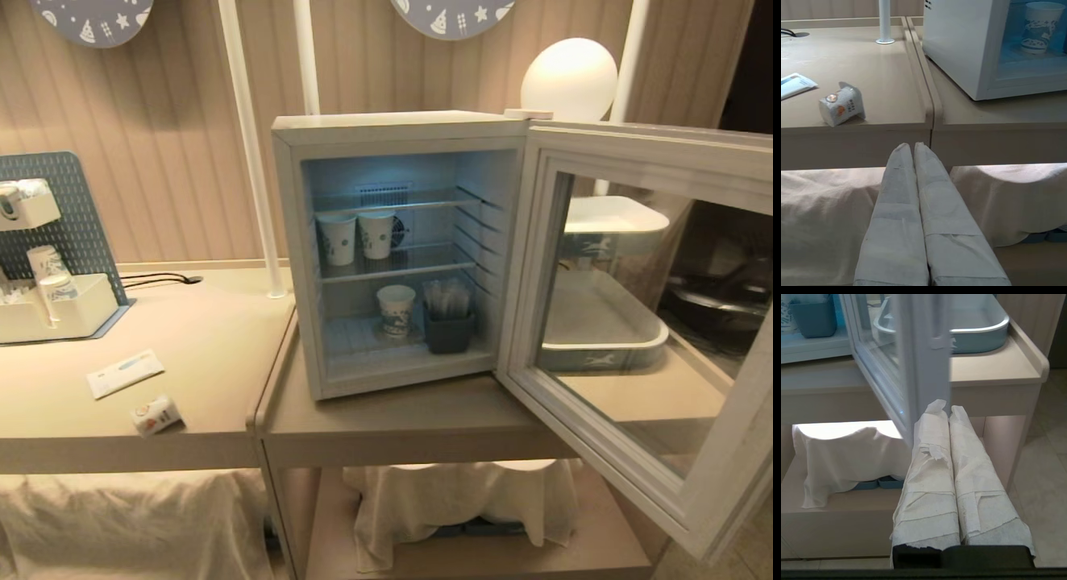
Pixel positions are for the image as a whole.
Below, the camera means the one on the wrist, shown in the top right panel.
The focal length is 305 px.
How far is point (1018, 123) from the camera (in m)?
0.543
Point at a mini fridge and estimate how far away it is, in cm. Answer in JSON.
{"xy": [956, 56], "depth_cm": 62.0}
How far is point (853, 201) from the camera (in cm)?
82.2
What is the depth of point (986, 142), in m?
0.571
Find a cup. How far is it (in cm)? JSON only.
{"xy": [842, 105], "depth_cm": 51.0}
